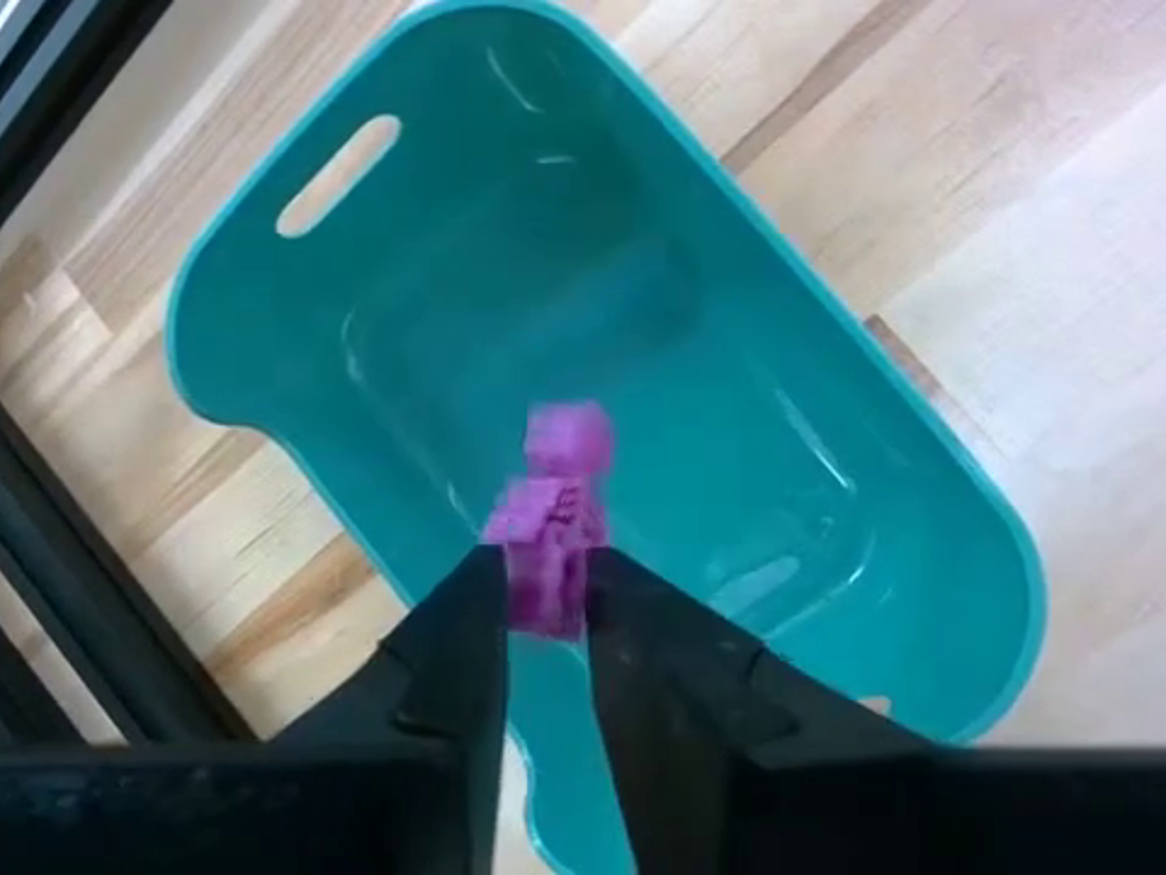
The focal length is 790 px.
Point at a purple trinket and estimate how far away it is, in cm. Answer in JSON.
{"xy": [547, 516], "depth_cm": 10.6}
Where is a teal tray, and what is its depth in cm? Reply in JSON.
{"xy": [419, 268], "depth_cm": 19.7}
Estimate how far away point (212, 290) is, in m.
0.16
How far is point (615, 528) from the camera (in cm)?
19.4
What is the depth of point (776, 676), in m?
0.07
